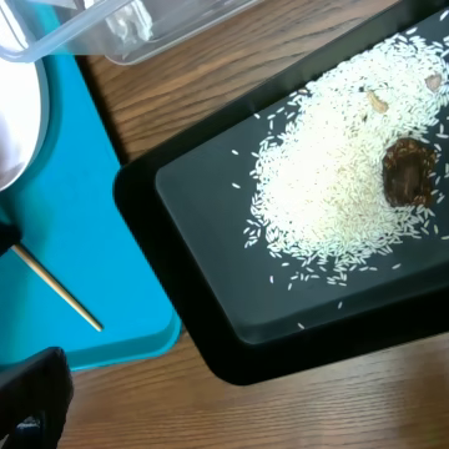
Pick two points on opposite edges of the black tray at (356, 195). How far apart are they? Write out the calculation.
Actual size ≈ 19.6 cm
Endpoints: (305, 58), (410, 339)
Size in the image = sqrt((410 - 305)^2 + (339 - 58)^2) = 300 px
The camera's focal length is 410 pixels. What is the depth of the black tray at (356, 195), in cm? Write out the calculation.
Distance from the camera = focal length * actual size / size in the image = 410 * 19.6 / 300 = 26.8 cm
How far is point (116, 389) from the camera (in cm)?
40.8
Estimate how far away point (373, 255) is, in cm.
28.7
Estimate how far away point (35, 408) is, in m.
0.081
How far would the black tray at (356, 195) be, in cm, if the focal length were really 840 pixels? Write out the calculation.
Distance from the camera = focal length * actual size / size in the image = 840 * 19.6 / 300 = 54.9 cm
